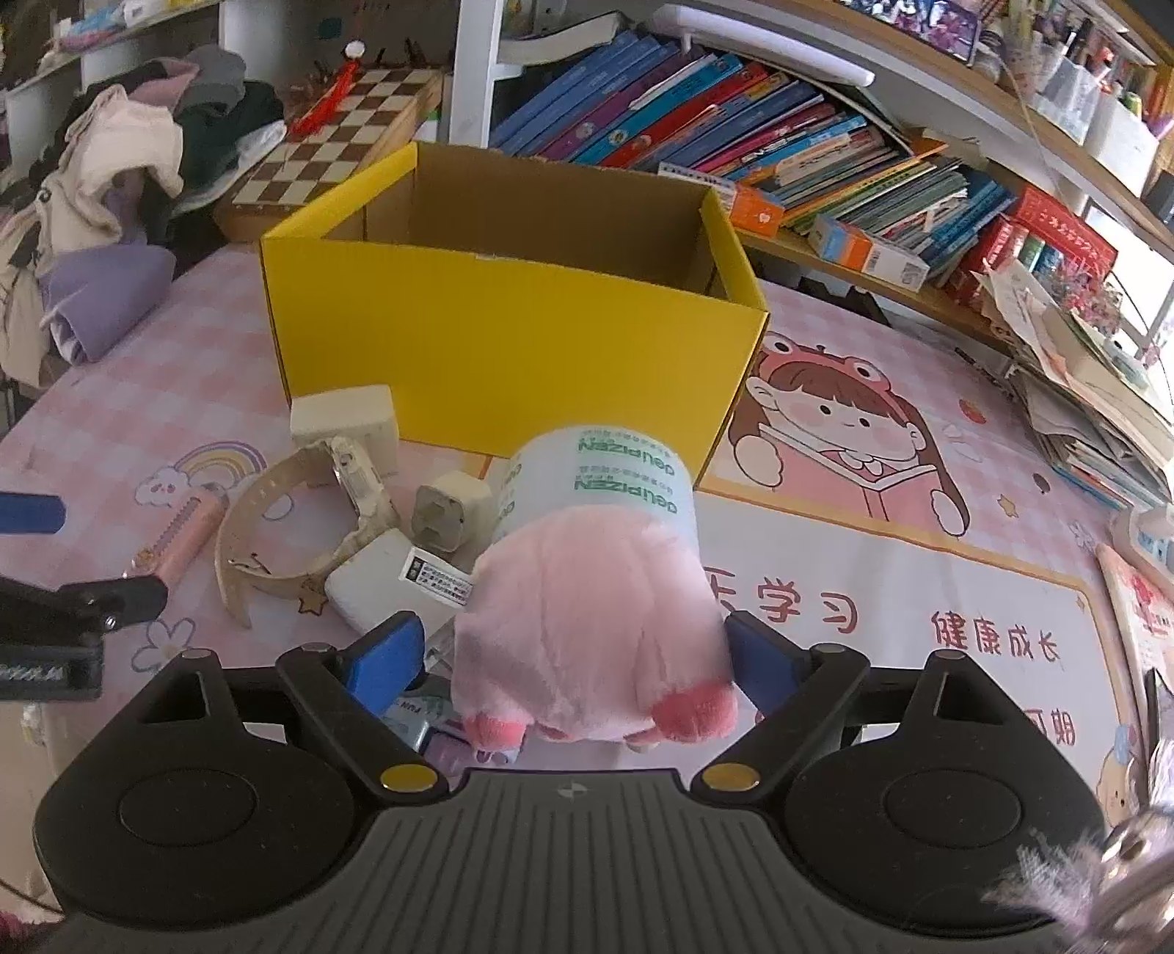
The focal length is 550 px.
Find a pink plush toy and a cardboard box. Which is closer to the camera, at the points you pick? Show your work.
Pink plush toy: pixel (588, 630), depth ≈ 13.4 cm
Cardboard box: pixel (519, 299), depth ≈ 22.8 cm
Comparison: 13.4 < 22.8
Closer: pink plush toy
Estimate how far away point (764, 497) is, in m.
0.312
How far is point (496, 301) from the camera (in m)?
0.230
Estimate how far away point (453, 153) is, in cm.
36.1
